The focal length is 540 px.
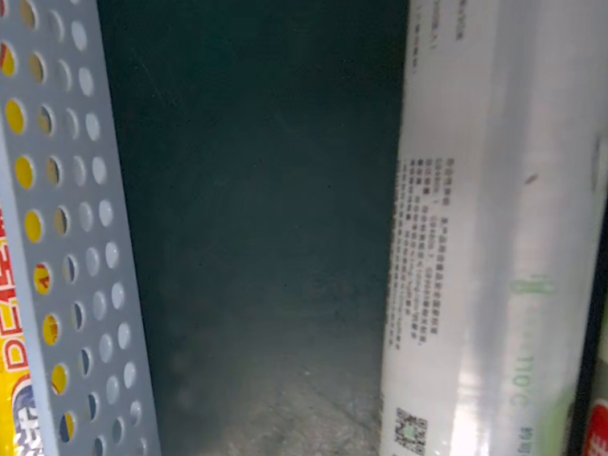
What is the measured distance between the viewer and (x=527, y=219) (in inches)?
5.79

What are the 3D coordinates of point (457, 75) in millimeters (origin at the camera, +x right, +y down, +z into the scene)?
(33, -32, 150)

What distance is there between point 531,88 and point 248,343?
11.7 cm

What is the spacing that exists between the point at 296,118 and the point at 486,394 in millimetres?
103

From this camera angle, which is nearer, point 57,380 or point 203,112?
point 57,380

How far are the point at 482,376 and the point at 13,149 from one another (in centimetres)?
13.2

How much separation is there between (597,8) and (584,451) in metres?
0.107

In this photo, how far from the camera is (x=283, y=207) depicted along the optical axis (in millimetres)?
206

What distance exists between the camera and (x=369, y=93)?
200 millimetres

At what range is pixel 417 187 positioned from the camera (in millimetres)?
158

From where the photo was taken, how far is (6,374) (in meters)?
0.181

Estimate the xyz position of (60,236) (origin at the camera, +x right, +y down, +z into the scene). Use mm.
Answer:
(-72, 2, 152)

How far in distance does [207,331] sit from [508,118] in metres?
0.121

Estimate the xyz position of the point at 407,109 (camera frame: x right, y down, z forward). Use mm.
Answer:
(24, -28, 164)

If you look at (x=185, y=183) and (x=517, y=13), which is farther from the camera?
(x=185, y=183)

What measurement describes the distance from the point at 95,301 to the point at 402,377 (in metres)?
0.099

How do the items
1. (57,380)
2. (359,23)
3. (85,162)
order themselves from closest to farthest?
(57,380), (85,162), (359,23)

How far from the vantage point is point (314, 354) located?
20.8 cm

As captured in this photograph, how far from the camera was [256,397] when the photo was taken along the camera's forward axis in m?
0.212

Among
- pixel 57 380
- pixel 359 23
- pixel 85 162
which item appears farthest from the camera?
pixel 359 23

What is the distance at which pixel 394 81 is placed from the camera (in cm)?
19.8

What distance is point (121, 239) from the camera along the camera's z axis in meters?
0.202

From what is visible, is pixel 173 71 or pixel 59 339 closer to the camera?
pixel 59 339
